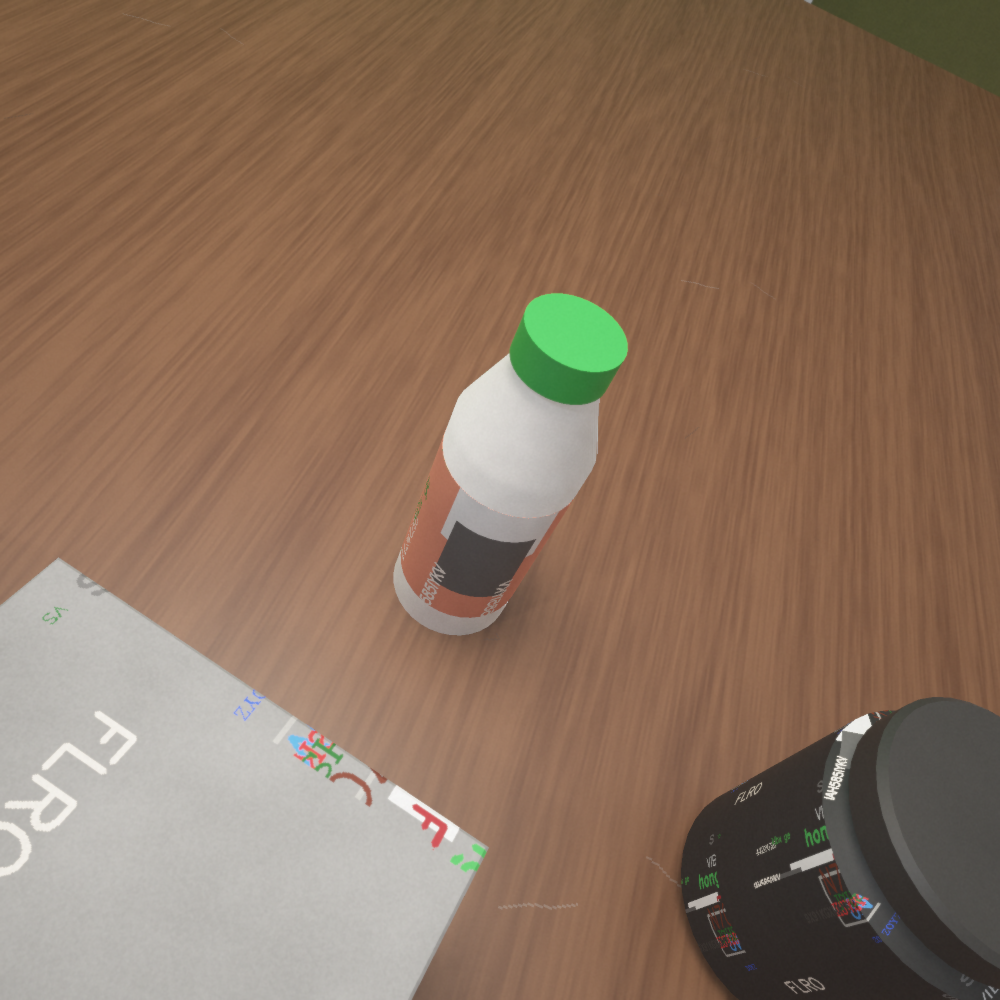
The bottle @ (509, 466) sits 22.7 cm from the camera.
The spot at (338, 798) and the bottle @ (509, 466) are 10.0 cm apart.
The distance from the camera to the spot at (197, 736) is 17.3 cm.
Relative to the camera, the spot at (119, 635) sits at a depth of 18.1 cm.
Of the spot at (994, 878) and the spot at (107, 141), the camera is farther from the spot at (107, 141).
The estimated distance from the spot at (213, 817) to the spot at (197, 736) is 1.8 cm.
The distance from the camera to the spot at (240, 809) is 16.8 cm.
